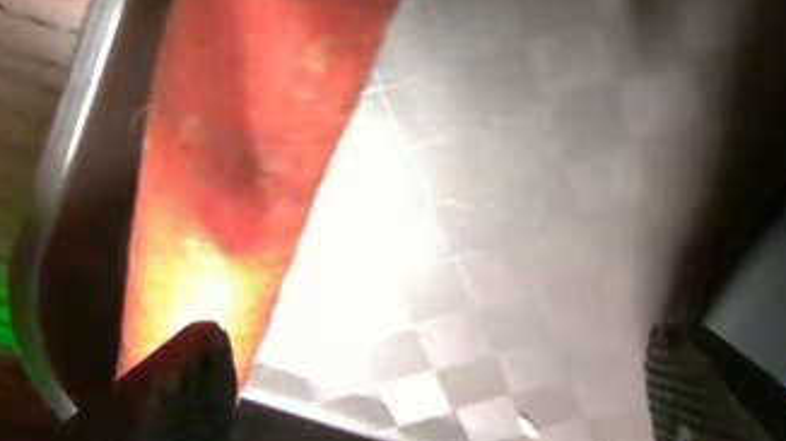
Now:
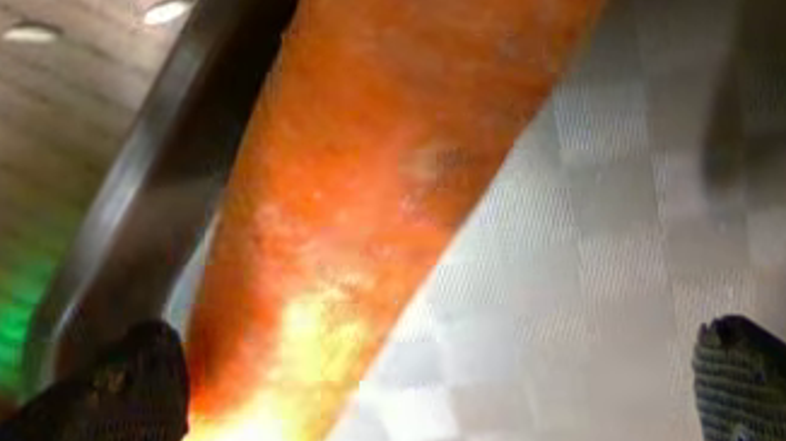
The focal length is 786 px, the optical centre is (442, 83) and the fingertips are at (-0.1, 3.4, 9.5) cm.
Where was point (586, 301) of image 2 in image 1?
[493, 182]
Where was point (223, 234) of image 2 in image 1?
[155, 148]
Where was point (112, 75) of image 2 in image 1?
[52, 40]
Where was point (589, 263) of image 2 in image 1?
[490, 146]
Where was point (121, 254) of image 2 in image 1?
[79, 191]
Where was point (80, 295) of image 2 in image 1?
[49, 231]
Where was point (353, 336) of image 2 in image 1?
[279, 218]
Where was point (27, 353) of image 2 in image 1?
[13, 305]
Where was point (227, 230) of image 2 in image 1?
[158, 143]
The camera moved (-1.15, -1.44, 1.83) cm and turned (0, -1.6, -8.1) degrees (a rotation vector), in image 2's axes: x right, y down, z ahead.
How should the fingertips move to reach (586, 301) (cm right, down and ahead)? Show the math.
Match in image 1: (493, 182)
Lens distortion: small
Without the rotation = (493, 182) rotated by (0, 1.6, 8.1) degrees = (501, 190)
Parallax in y = 190 − 301 = -111 px
Pixels from centre = 190 − 83 = 107 px
Depth = (focal length × move down − pixels from centre × move ahead) ÷ parallax = (786 × (-1.44) − 107 × 1.83) ÷ (-111) = (-1131.84 − 195.81) ÷ (-111) = -1327.65 ÷ (-111) = 12.0 cm
Right of the camera = (x − centre x) × depth ÷ focal length = (586 − 442) × 12.0 ÷ 786 = 2.2 cm
Down from the camera = (y − centre y) × depth ÷ focal length = (301 − 83) × 12.0 ÷ 786 = 3.3 cm
From the fingertips = (right, down, depth) − fingertips = (2.2, 3.3, 12.0) − (-0.1, 3.4, 9.5) = (2.3, -0.1, 2.5) cm
Between the fingers? no
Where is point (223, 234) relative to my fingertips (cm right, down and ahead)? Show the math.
Match in image 1: (155, 148)
Lens distortion: small
Without the rotation = (155, 148) rotated by (0, 1.6, 8.1) degrees = (173, 108)
Parallax in y = 108 − 234 = -126 px
Pixels from centre = 108 − 83 = 25 px
Depth = (focal length × move down − pixels from centre × move ahead) ÷ parallax = (786 × (-1.44) − 25 × 1.83) ÷ (-126) = (-1131.84 − 45.75) ÷ (-126) = -1177.59 ÷ (-126) = 9.3 cm
Right of the camera = (x − centre x) × depth ÷ focal length = (223 − 442) × 9.3 ÷ 786 = -2.6 cm
Down from the camera = (y − centre y) × depth ÷ focal length = (234 − 83) × 9.3 ÷ 786 = 1.8 cm
From the fingertips = (right, down, depth) − fingertips = (-2.6, 1.8, 9.3) − (-0.1, 3.4, 9.5) = (-2.5, -1.6, -0.2) cm
Between the fingers? maybe
